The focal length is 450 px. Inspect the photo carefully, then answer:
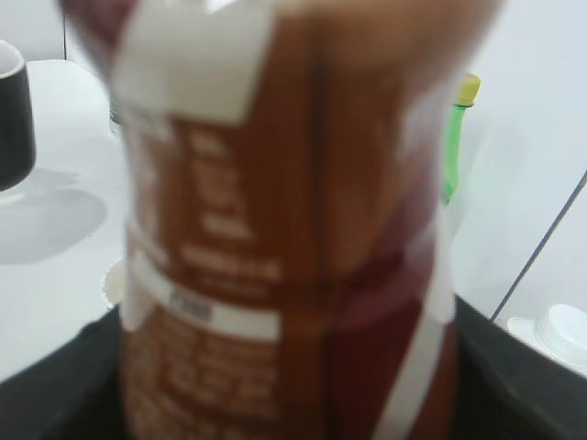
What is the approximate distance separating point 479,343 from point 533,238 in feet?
1.103

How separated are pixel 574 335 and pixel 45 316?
1.175 feet

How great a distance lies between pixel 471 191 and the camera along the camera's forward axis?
395 millimetres

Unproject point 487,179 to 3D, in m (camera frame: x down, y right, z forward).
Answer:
(-0.020, 0.162, 0.382)

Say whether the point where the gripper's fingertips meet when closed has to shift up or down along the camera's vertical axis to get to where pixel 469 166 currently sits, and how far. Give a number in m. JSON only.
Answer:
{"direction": "up", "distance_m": 0.057}

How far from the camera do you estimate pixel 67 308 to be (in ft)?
1.109

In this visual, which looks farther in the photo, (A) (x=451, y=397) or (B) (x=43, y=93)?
(B) (x=43, y=93)

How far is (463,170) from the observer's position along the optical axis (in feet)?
1.288

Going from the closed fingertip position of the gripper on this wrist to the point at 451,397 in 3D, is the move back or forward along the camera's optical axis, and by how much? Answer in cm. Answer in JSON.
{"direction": "back", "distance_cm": 3.9}

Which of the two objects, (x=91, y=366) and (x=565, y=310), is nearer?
(x=91, y=366)

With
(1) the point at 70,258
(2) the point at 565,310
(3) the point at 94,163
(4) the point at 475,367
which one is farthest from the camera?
(3) the point at 94,163

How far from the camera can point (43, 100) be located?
589 mm

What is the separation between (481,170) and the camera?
382mm

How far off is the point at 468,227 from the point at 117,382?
1.251 ft

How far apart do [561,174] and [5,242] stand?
1.470 feet

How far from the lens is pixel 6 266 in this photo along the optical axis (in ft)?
1.182

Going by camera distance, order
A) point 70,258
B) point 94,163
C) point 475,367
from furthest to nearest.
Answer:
point 94,163 > point 70,258 > point 475,367

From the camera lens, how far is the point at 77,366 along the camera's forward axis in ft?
0.245

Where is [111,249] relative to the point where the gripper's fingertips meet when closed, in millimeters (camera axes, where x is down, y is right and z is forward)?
(15, -159, 272)

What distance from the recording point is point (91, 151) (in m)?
0.511

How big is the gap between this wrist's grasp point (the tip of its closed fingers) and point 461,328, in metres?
0.049

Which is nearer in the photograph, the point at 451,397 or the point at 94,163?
the point at 451,397

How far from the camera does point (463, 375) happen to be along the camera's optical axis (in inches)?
3.01

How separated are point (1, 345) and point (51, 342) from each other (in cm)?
3.1

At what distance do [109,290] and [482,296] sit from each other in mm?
329

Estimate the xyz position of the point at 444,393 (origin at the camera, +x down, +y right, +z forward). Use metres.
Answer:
(0.036, 0.028, 0.086)

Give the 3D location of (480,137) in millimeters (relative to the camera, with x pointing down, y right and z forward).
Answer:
(-54, 153, 375)
